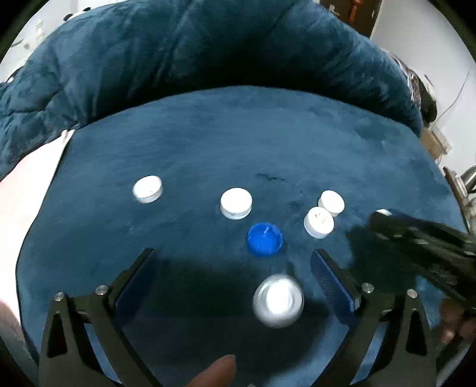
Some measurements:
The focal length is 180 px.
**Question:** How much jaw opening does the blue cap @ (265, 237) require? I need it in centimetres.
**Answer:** Approx. 3.2 cm

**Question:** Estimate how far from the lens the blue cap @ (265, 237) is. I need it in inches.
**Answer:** Approx. 6.0 in

